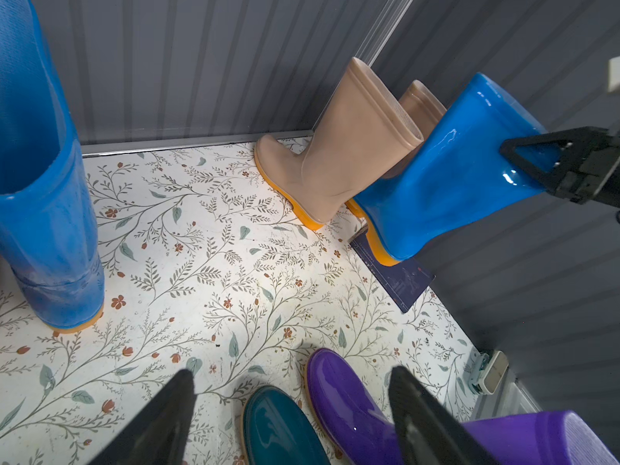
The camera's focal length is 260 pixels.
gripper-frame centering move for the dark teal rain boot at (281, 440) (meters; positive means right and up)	(-0.010, -0.246)
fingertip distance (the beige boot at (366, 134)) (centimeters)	38.5
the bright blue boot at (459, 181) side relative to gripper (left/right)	right
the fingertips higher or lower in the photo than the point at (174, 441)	higher
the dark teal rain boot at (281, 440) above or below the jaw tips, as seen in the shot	below
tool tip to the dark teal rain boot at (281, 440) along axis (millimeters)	103
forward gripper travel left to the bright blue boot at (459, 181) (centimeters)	30.7
